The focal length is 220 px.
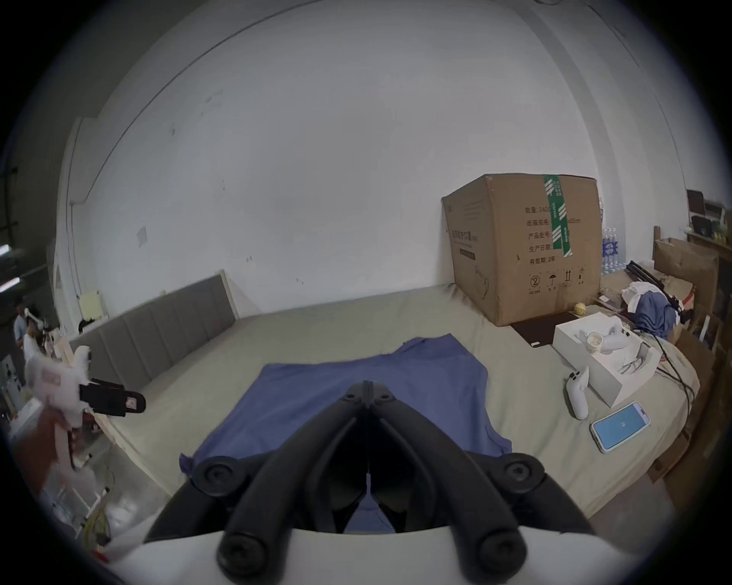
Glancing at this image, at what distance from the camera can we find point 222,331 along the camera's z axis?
4.066 feet

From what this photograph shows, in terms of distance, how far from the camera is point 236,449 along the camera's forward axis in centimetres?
32.9

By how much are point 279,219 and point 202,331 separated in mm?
845

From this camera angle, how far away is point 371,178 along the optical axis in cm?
111.2

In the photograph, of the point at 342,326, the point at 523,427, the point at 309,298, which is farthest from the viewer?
the point at 309,298

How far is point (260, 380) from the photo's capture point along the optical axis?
608 mm

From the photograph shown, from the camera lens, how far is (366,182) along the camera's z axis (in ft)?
3.681

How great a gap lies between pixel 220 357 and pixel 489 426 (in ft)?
3.373

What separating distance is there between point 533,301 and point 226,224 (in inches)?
68.81

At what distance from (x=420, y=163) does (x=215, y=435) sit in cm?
144.5

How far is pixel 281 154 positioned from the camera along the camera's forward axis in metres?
1.105

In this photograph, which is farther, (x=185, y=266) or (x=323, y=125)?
(x=185, y=266)

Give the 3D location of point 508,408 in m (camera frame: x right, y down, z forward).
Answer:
(0.288, 0.235, 0.338)

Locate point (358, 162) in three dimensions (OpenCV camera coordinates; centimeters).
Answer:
(-4.1, -74.2, 109.1)

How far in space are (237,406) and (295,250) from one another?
0.983 metres

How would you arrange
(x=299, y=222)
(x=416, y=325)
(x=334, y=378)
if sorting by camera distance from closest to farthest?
(x=334, y=378) → (x=416, y=325) → (x=299, y=222)

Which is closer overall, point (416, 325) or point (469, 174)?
point (416, 325)

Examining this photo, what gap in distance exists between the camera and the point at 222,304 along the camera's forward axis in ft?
4.253

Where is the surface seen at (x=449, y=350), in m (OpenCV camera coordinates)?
(0.237, 0.164, 0.572)

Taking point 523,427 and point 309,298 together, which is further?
point 309,298

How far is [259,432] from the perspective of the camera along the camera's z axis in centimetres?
38.7

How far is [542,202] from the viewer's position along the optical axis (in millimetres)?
502

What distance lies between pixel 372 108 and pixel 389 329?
1.239 metres
